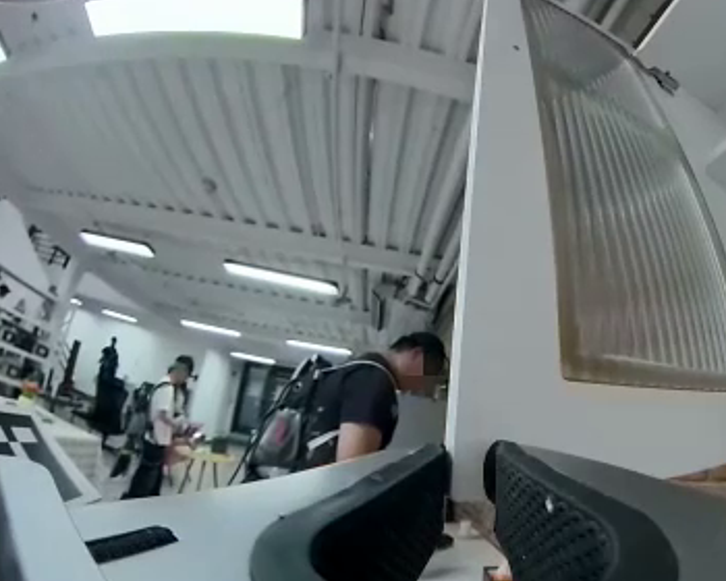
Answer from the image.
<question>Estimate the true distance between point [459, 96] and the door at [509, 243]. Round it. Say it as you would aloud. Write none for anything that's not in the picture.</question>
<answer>One hundred fifty-two centimetres</answer>
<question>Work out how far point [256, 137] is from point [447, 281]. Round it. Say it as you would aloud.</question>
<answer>One hundred eighty-one centimetres</answer>
